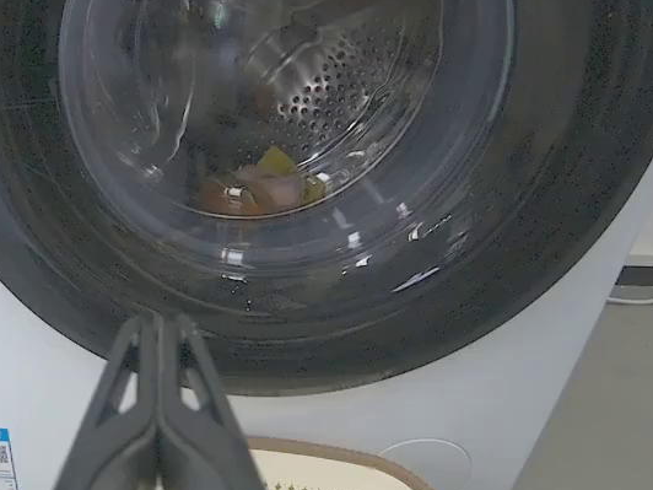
(1) Distance of point [460, 230] from the lens (cm)?
Solution: ~47.4 centimetres
(2) Point [367, 90]: less than 27 centimetres from camera? Yes or no?
Solution: no
(3) How far away from the viewer does point [379, 211] sit (cm)?
Solution: ~51.5 centimetres
(4) Please report the distance between the lens and point [452, 21]. (in cm)
Solution: ~45.7 centimetres
(5) Work out how far point [157, 283] is from the camera's viewpoint. (in cm)
Solution: ~45.5 centimetres
(6) Is the camera more than 80 centimetres away from point [58, 291]? Yes or no?
Solution: no
(7) how far apart point [157, 283] and point [452, 21]
(in cm)
Solution: ~27.9 centimetres
(8) Guess how far point [462, 183] is from the lens. (in cm)
Solution: ~46.9 centimetres
